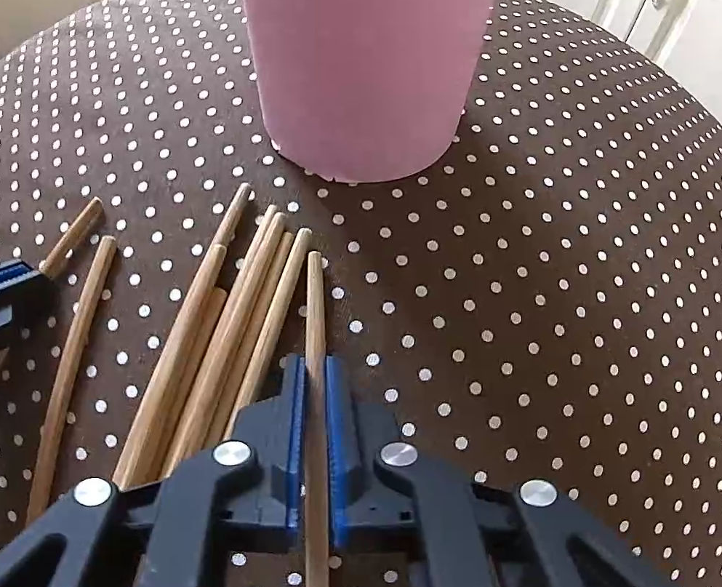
How far is point 73,378 from where the picture was taken? Tell me briefly.
Answer: It's 12.4 cm away.
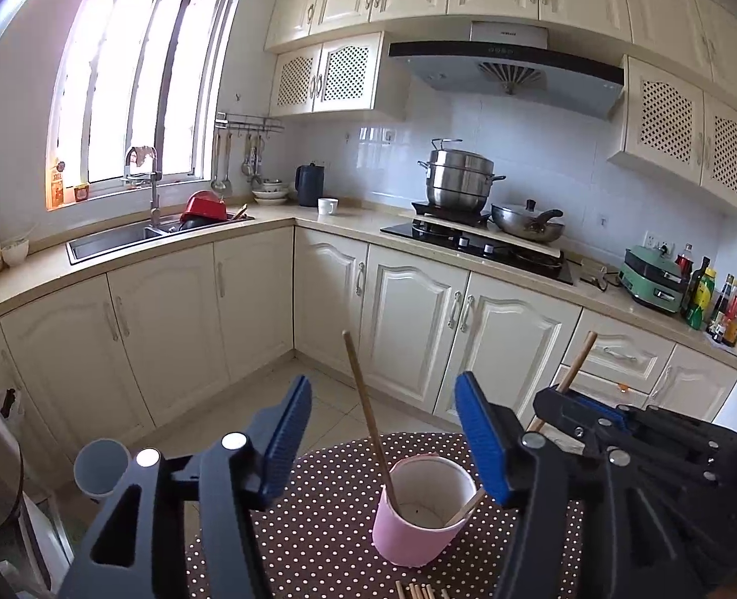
How far is point 450,442 from where the picture was taken? Tell me briefly.
Answer: It's 38.6 cm away.
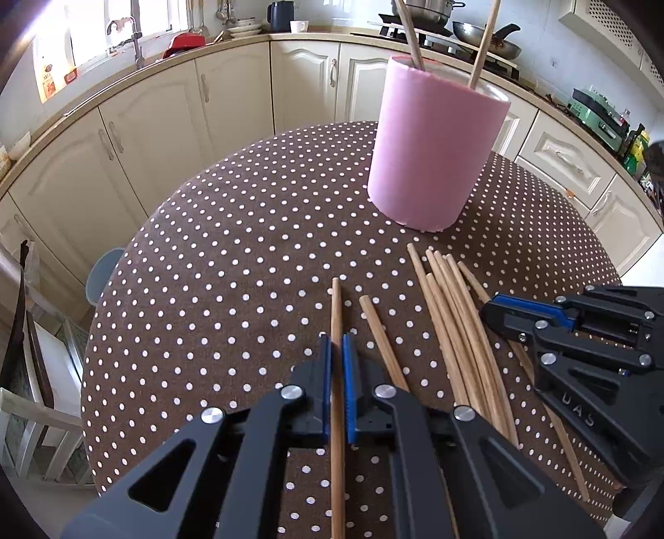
How far is point 239,236 from where the picture was taken? Tell me briefly.
Answer: It's 17.1 cm away.
